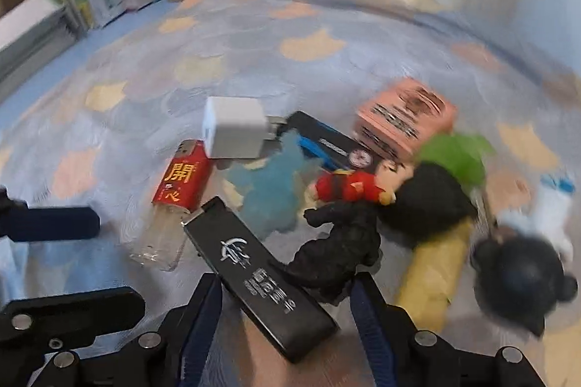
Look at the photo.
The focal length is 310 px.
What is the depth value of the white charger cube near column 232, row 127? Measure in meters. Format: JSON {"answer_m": 0.144}
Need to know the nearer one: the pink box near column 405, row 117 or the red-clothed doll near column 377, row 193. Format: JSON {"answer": "red-clothed doll"}
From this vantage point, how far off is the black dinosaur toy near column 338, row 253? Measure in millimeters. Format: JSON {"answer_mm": 110}
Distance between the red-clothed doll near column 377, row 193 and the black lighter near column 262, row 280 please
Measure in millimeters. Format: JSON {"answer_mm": 56}
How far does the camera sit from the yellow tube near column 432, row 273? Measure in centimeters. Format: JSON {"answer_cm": 11.0}
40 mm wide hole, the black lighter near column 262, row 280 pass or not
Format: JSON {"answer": true}
